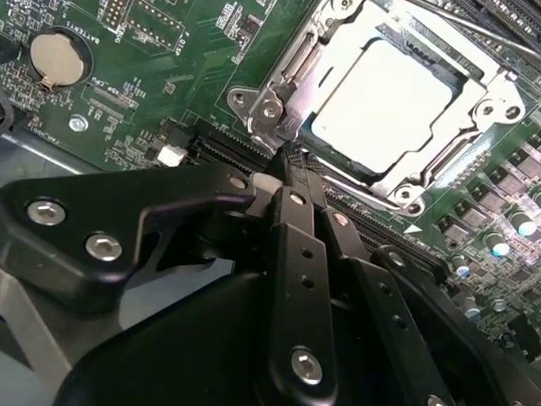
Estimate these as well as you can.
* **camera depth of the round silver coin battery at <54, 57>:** 15 cm
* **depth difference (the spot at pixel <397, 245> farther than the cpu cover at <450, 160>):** 3 cm
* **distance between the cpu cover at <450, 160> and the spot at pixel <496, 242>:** 5 cm
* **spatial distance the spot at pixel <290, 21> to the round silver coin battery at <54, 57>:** 9 cm
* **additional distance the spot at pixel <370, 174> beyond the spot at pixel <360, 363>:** 9 cm
